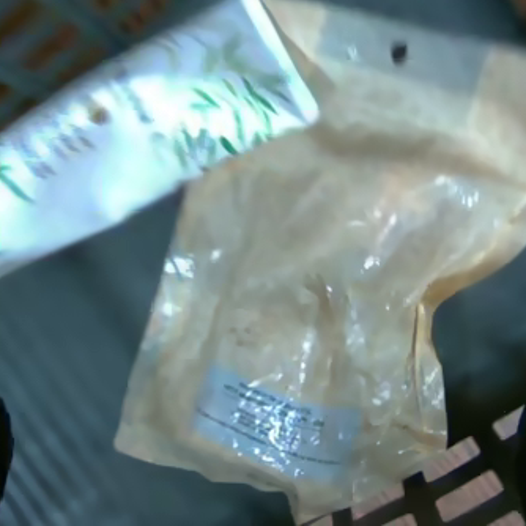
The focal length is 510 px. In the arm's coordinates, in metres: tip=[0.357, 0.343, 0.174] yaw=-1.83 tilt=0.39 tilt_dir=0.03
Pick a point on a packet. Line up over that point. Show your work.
Packet: at (342, 225)
Spot straight below the gripper: (288, 298)
Offset right in the image: about 0.023 m
Offset up in the image: about 0.032 m
Image right, in the arm's axes = (cos(yaw), sin(yaw)) = (cos(-1.83), sin(-1.83)) = (-0.256, -0.967)
Image up, in the arm's axes = (-sin(yaw), cos(yaw)) = (0.967, -0.256)
Move = offset right * image right + offset up * image up = 0.023 * (-0.256, -0.967) + 0.032 * (0.967, -0.256) = (0.025, -0.030) m
Target = tip + move = (0.357, 0.343) + (0.025, -0.030) = (0.382, 0.313) m
Distance to move = sqrt(0.025^2 + (-0.030)^2) = 0.039 m
Lined up already (within 0.02 m)? 0.039 >= 0.02, so no
